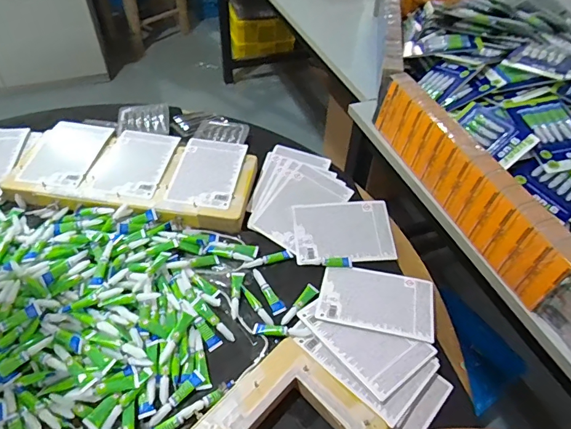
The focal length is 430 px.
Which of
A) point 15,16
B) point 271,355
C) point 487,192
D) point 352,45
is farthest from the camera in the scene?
point 15,16

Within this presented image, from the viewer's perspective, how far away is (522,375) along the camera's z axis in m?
1.335

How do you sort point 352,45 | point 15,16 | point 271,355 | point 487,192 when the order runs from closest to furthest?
point 271,355 < point 487,192 < point 352,45 < point 15,16

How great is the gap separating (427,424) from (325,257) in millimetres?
280

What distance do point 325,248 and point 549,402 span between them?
41.74 inches

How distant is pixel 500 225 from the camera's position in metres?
0.689

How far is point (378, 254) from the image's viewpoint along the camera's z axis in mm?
720

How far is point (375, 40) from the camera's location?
123.5cm

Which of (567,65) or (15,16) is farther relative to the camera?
(15,16)

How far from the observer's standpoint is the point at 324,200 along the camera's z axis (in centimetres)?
76.3

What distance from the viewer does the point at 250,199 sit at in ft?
2.576

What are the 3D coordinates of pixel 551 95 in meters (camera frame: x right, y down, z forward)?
(0.524, -0.233, 0.841)

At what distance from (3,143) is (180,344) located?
559mm

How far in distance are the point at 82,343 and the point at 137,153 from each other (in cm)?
38.5

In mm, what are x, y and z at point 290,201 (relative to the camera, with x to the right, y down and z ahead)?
(9, -24, 764)

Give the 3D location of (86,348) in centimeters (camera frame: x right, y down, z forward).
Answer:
(-25.4, 17.1, 54.5)

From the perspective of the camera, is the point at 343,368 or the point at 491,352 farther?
the point at 491,352

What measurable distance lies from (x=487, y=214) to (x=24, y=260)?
73.0 centimetres

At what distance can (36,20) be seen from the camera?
6.875 feet

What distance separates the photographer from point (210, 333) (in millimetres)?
608

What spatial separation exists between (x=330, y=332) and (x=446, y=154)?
0.396 meters

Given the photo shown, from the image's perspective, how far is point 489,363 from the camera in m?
1.370

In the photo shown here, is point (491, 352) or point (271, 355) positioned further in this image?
point (491, 352)
